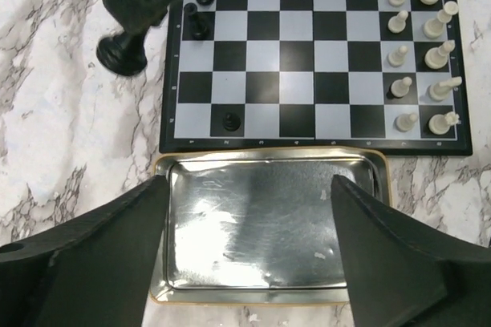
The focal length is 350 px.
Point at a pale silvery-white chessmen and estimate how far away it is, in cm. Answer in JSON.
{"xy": [436, 24], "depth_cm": 32.3}
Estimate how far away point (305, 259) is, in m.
0.307
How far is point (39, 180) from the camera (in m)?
0.331
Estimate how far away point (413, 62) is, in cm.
32.6
